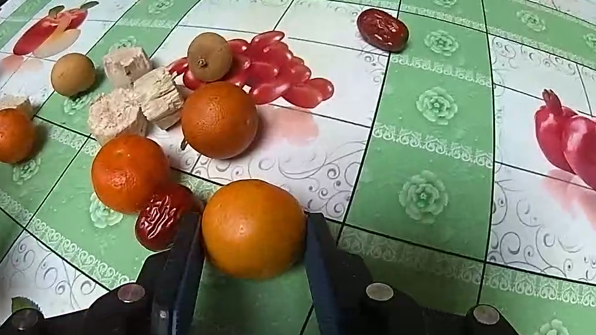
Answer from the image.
Which side of the image would the orange at (251, 223) move toward on its way to the tan round fruit at (73, 73), the left or the right?
left
in the photo, does the tan round fruit at (73, 73) have to go down or up to get to the orange at (251, 223)?
down
Would carrying the orange at (251, 223) to the tan round fruit at (73, 73) move it farther from the camera or closer to the camera?
farther
Do you think the orange at (251, 223) is too wide for the gripper fingers if they open to 2 cm? Answer yes or no.
yes
